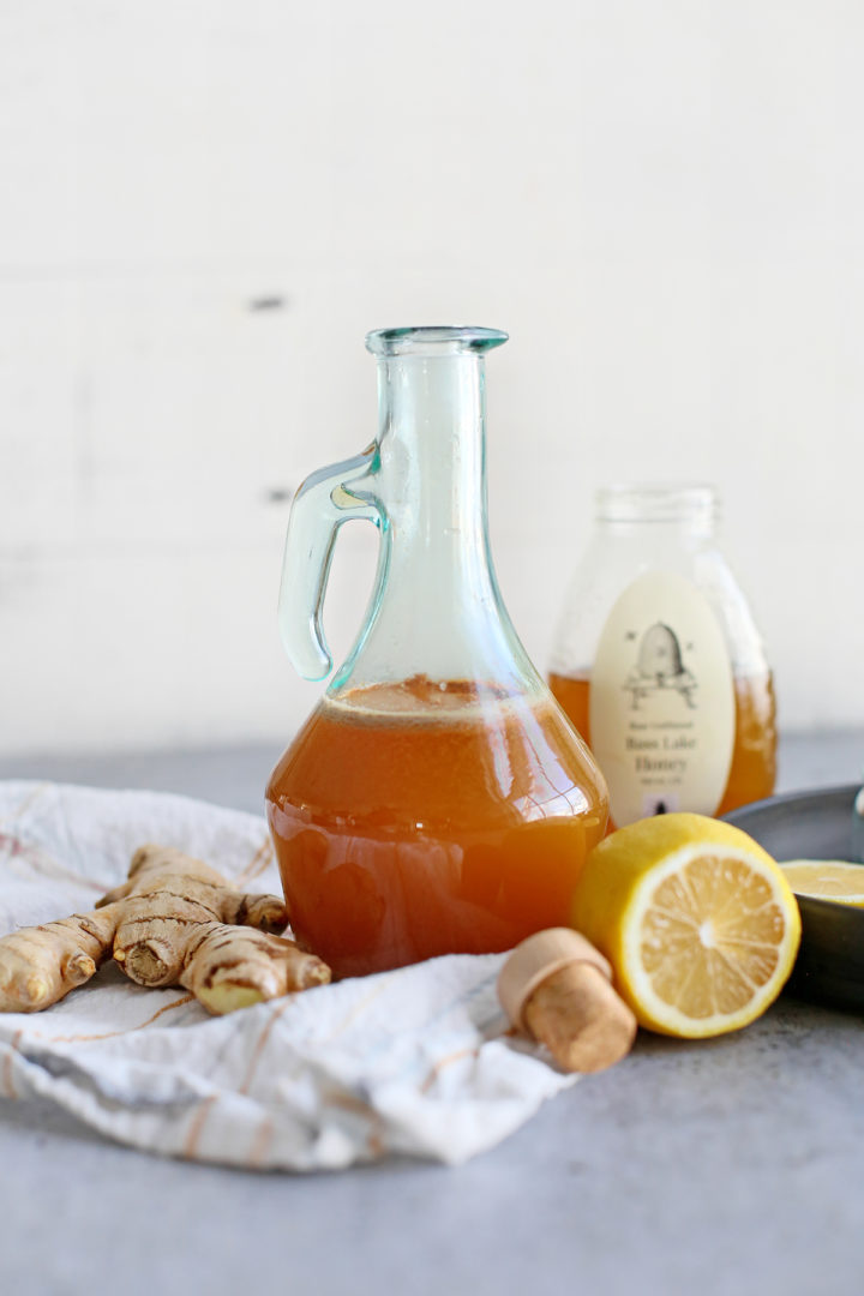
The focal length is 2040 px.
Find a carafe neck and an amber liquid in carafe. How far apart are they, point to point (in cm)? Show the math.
Carafe neck: at (433, 523), depth ≈ 64.6 cm
Amber liquid in carafe: at (430, 822), depth ≈ 61.2 cm
Difference in the image plane ≈ 9.2 cm
Depth difference = 64.6 - 61.2 = 3.4 cm
Distance = √(difference in the image plane² + depth difference²) = √(9.2² + 3.4²) = 9.8 cm
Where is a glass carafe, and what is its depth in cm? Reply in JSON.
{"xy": [423, 701], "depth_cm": 63.4}
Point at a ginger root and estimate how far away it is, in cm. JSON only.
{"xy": [178, 911], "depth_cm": 65.9}
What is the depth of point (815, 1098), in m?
0.58
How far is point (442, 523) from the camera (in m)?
0.65
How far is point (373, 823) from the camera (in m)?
0.62
